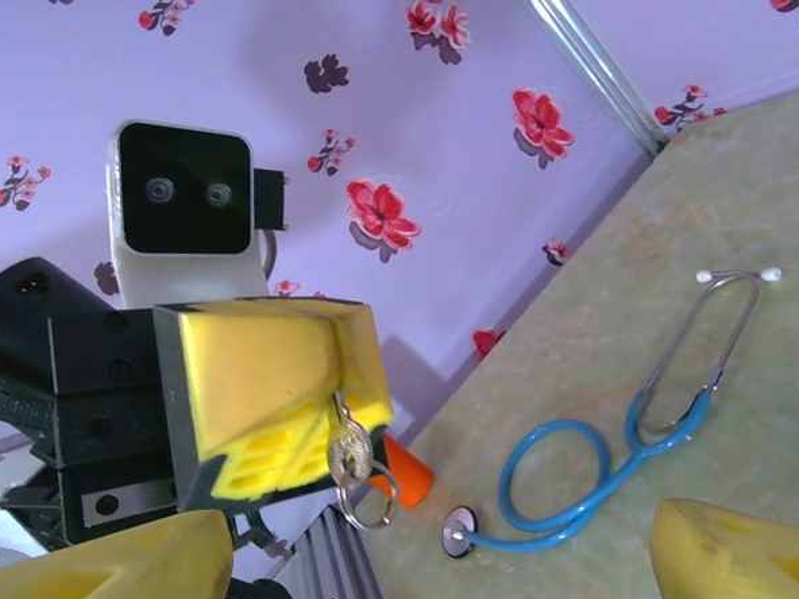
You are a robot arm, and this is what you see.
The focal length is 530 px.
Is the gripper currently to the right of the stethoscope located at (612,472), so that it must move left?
No
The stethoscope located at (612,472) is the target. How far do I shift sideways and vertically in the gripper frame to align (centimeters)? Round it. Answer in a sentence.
The in-plane displacement from the gripper axis to the stethoscope located at (612,472) amounts to 14 centimetres to the right and 20 centimetres down.
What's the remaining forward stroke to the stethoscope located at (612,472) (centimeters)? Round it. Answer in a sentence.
The forward offset of the stethoscope located at (612,472) from the gripper's fingertips along the gripper's axis is 25 centimetres.
